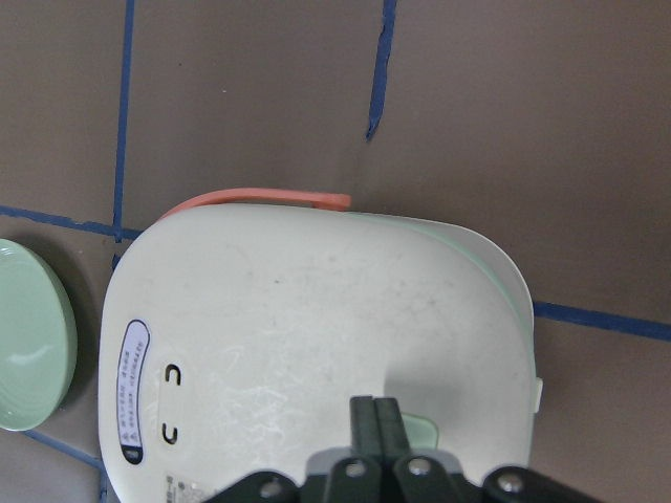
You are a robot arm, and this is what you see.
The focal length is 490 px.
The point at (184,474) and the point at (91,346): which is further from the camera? point at (91,346)
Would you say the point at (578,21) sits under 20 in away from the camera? yep
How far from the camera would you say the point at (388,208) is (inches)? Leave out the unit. 13.8
